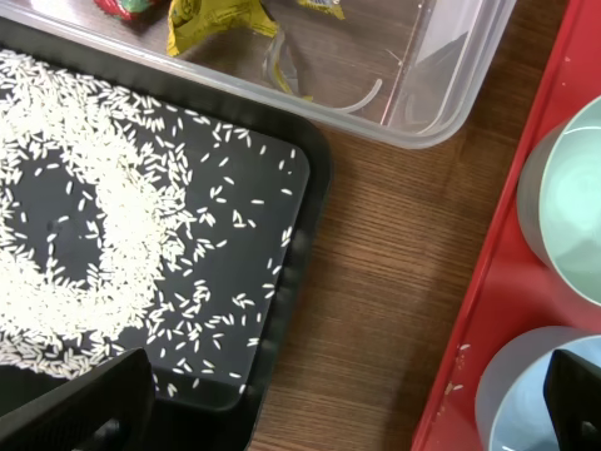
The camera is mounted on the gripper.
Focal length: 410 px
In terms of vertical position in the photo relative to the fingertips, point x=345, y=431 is further down.
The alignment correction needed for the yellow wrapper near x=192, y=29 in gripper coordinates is 7 centimetres left and 7 centimetres up.
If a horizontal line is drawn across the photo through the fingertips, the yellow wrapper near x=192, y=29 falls above it.
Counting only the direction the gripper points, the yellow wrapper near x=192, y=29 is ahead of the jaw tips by 13 centimetres.
